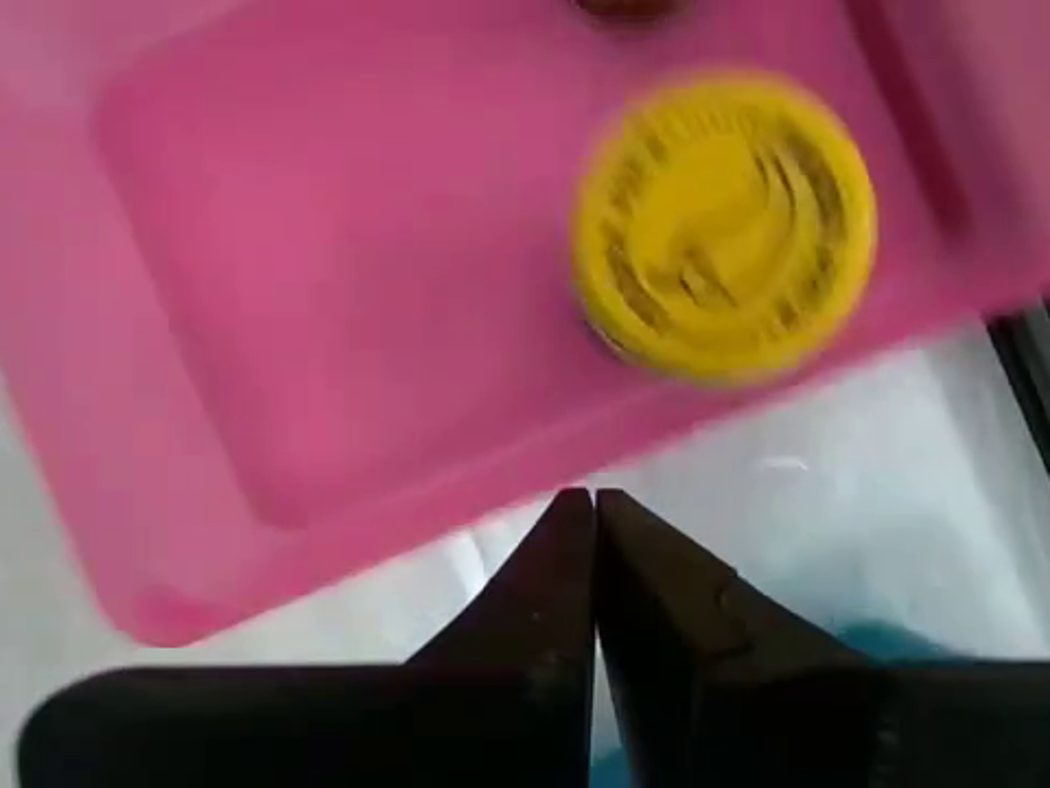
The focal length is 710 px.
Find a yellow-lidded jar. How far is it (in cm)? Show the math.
Pixel: (725, 209)
Endpoints: (726, 75), (726, 381)
Size in pixels = 381 − 75 = 306 px
True size ≈ 4.5 cm
Depth = focal length × true size / size in pixels = 710 × 4.5 / 306 = 10.4 cm
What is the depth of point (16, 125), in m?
0.210
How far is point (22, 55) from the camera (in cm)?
20.8
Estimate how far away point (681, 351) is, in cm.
10.7
